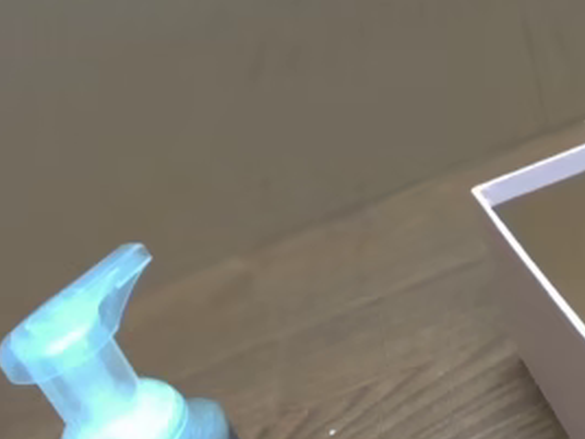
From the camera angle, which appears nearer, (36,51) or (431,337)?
(431,337)

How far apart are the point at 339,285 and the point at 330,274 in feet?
0.07

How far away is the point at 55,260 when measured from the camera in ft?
2.05

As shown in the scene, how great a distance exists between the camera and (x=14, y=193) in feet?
1.97

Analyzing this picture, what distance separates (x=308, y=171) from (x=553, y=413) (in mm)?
334

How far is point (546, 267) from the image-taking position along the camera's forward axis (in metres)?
0.34

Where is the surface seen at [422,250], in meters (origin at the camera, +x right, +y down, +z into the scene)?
(0.096, 0.023, 0.513)

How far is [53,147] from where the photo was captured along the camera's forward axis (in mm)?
587

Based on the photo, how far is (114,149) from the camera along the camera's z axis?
590mm

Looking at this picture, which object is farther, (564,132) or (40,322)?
(564,132)

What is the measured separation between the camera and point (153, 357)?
1.737 ft

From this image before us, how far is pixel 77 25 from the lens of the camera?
0.55 meters

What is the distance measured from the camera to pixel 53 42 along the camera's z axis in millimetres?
557

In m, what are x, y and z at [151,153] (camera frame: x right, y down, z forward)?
(-0.111, -0.051, 0.593)

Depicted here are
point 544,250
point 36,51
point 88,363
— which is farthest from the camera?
point 36,51

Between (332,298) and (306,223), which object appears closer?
(332,298)

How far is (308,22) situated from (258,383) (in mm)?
282

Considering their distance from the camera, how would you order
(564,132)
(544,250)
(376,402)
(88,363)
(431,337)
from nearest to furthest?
(88,363), (544,250), (376,402), (431,337), (564,132)

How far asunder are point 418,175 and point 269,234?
13.9 cm

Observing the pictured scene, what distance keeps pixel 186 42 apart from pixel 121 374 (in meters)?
0.39

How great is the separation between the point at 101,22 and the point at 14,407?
0.960ft

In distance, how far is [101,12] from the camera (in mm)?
551

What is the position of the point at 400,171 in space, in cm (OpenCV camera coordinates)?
(9.5, -4.1, 61.4)
